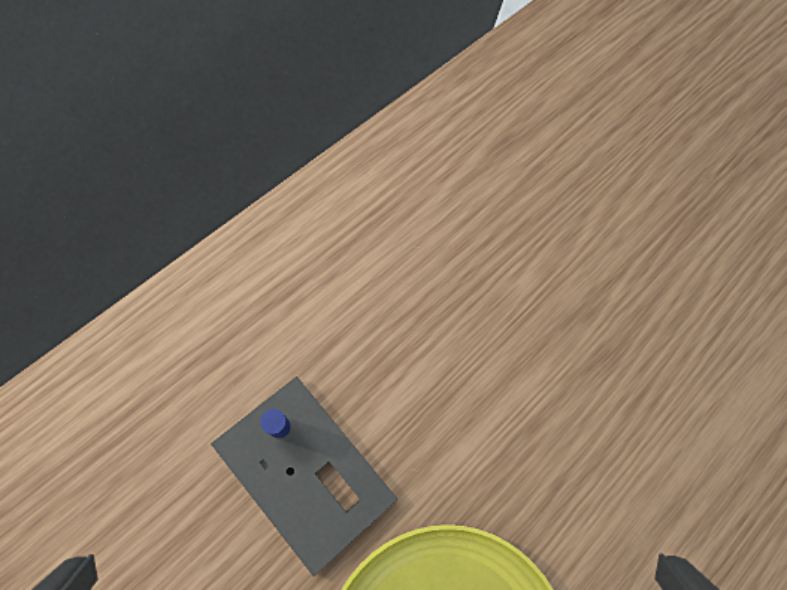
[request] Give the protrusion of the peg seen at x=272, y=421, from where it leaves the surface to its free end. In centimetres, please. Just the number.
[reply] 4.7
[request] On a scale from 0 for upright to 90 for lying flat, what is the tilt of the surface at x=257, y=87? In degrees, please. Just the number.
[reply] 0
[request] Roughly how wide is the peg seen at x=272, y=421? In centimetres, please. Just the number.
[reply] 1.9
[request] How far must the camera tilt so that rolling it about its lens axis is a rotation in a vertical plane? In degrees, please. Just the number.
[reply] 69
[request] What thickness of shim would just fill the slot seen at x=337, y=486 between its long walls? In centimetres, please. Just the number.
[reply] 1.6
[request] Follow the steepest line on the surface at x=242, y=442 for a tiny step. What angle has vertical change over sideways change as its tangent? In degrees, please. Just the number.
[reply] 0
